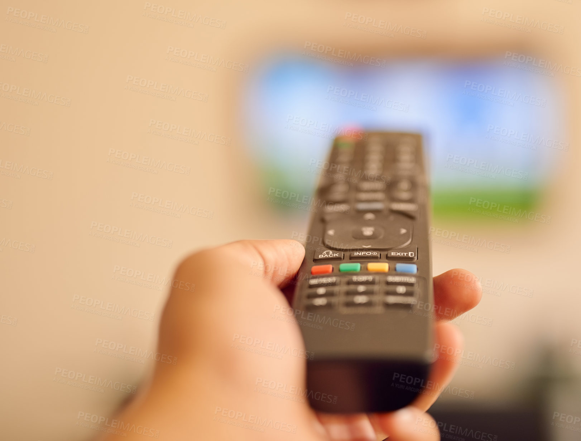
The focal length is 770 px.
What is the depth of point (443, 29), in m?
0.503
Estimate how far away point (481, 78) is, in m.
0.504
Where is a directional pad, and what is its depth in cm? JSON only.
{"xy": [368, 231], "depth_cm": 34.0}
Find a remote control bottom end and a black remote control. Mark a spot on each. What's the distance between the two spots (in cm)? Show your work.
Remote control bottom end: at (364, 385), depth ~ 27.7 cm
Black remote control: at (368, 276), depth ~ 31.1 cm
Gap in the image plane ~ 3.7 cm
Depth gap = 31.1 - 27.7 = 3.4 cm
Total distance = sqrt(gap in the image plane**2 + depth gap**2) = sqrt(3.7**2 + 3.4**2) = 5.0 cm
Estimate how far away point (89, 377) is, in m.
0.508
